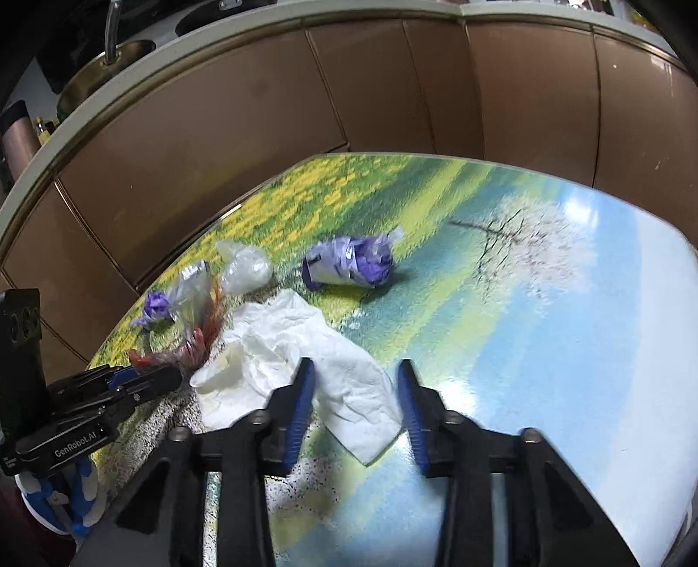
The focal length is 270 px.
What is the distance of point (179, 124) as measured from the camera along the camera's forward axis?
331mm

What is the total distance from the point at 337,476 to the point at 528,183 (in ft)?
0.946

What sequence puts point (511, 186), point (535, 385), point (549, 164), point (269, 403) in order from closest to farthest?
1. point (269, 403)
2. point (535, 385)
3. point (511, 186)
4. point (549, 164)

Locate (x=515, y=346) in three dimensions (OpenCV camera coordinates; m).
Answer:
(0.085, 0.026, 0.123)

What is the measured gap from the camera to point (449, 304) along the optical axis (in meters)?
0.155

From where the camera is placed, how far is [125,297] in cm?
41.5

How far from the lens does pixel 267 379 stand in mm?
138

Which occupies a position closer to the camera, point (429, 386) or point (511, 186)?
point (429, 386)

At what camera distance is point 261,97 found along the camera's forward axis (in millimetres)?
395

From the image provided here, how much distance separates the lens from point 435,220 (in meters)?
0.211

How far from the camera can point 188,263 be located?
31.7cm

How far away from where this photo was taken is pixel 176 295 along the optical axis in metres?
0.235

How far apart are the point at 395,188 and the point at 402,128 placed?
496 millimetres

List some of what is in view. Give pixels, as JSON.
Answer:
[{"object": "red-ended wrapper", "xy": [196, 323]}]

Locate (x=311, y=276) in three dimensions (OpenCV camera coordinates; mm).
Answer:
(-31, -14, 186)

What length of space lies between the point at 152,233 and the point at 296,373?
0.501m

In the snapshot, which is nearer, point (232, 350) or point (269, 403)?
point (269, 403)

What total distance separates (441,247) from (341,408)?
0.131 metres
